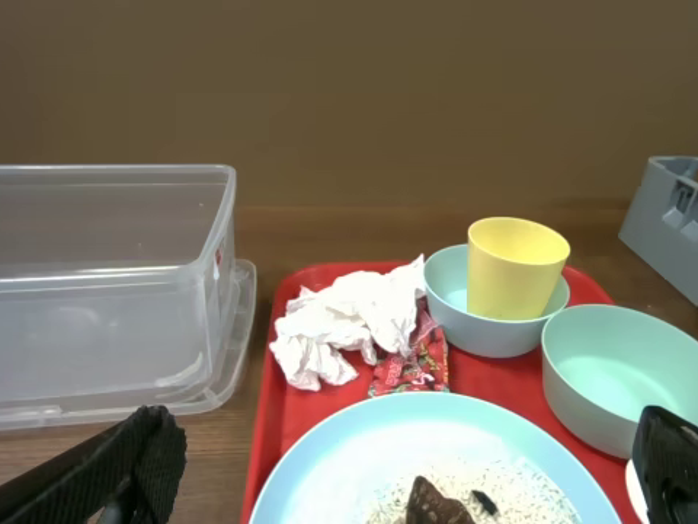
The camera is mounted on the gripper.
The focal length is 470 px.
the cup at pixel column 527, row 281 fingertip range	10.1 inches
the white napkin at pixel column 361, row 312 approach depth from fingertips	9.4 inches
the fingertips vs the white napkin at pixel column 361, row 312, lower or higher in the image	lower
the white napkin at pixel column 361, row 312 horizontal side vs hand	left
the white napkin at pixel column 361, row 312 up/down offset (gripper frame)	down 4.8 inches
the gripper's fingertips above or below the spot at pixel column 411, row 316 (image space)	below
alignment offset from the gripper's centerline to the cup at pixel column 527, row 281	right 3.3 inches / down 3.4 inches
